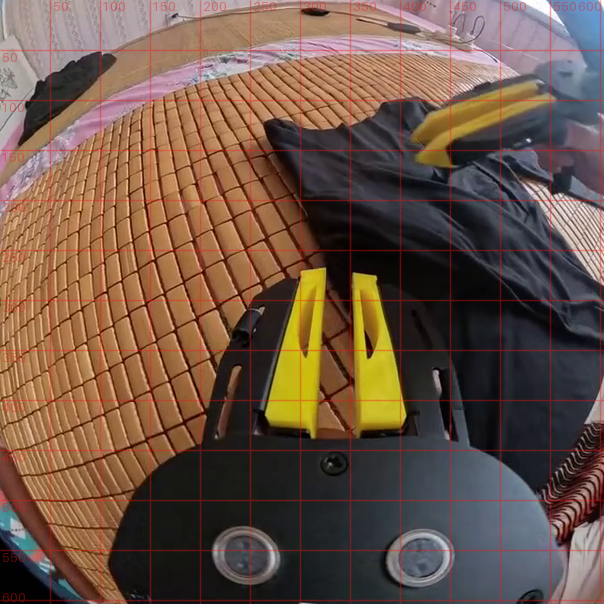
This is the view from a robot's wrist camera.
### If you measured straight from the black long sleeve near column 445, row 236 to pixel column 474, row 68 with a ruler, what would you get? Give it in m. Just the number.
0.862

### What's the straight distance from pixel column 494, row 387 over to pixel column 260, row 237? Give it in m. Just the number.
0.273

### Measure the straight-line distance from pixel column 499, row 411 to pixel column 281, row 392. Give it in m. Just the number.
0.232

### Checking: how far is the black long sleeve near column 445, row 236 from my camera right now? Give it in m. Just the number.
0.211

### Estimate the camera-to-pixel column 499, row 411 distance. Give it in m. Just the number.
0.175

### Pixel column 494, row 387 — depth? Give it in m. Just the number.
0.181

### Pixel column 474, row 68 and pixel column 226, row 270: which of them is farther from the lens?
pixel column 474, row 68

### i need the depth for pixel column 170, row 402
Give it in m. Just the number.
0.193

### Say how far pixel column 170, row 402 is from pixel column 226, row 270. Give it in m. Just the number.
0.129

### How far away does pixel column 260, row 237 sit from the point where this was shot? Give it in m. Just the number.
0.237

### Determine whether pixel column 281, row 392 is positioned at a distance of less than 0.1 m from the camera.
Yes

